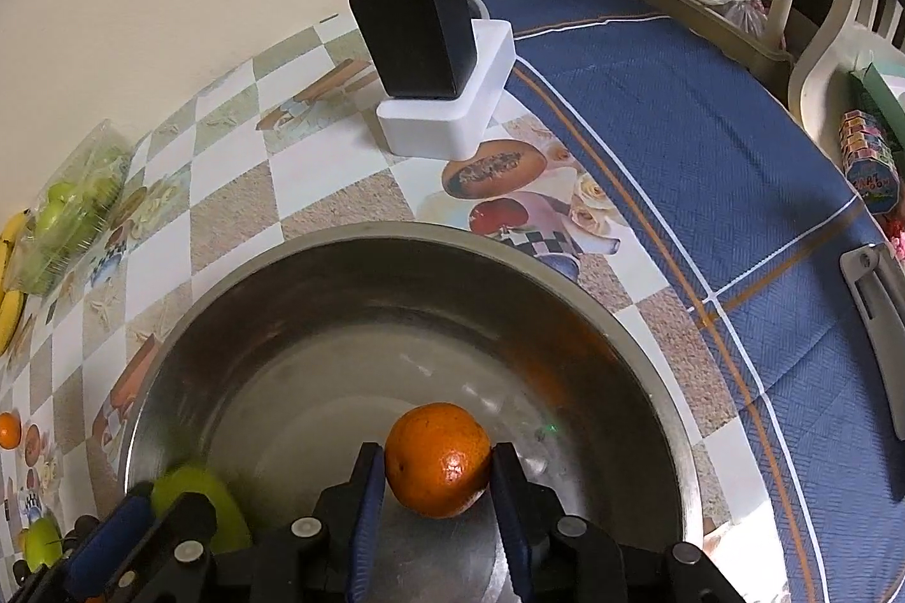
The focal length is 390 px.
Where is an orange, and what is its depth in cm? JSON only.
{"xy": [435, 446], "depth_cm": 11.0}
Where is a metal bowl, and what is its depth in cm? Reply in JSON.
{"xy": [301, 357], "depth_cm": 16.5}
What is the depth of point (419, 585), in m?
0.132
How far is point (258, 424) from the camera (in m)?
0.162
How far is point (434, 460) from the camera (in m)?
0.109
